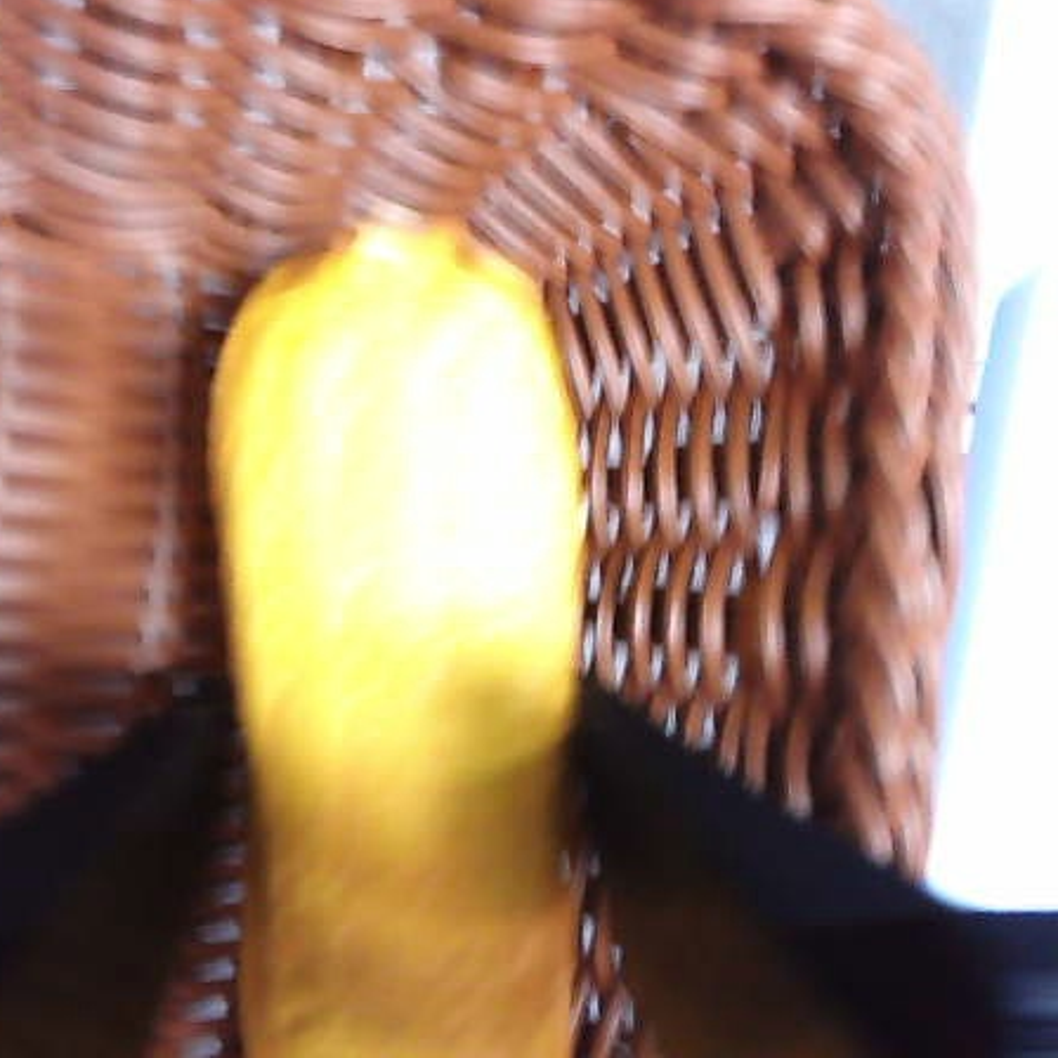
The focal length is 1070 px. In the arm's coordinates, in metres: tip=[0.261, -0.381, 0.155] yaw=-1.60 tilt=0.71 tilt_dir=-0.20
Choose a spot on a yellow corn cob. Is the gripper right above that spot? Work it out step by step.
Yellow corn cob: at (402, 610)
Where the gripper would land: (397, 709)
Error right in the picture ≈ -0.003 m
Error up in the picture ≈ 0.006 m
Picture right, in the arm's axes = (cos(yaw), sin(yaw)) = (cos(-1.60), sin(-1.60)) = (-0.029, -1.000)
Picture up, in the arm's axes = (-sin(yaw), cos(yaw)) = (1.000, -0.029)
Move = error right * picture right + error up * picture up = -0.003 * (-0.029, -1.000) + 0.006 * (1.000, -0.029) = (0.006, 0.003) m
Target = tip + move = (0.261, -0.381) + (0.006, 0.003) = (0.267, -0.378) m
Distance to move = sqrt(0.006^2 + 0.003^2) = 0.007 m
Lined up (within 0.02 m)? 0.007 < 0.02, so yes
